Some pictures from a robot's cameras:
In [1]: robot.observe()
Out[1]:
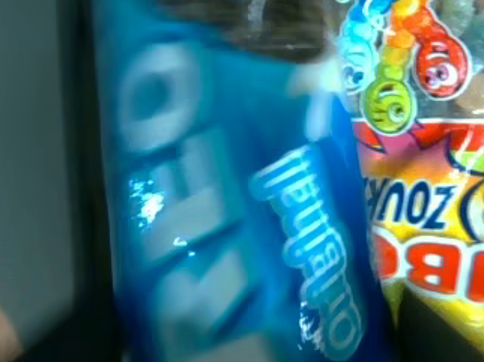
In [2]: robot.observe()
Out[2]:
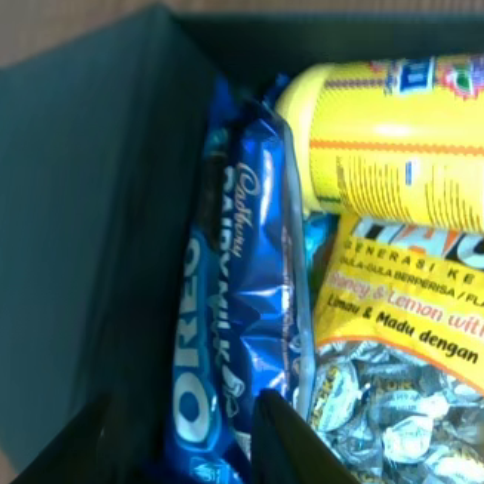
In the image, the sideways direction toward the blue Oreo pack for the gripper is right.
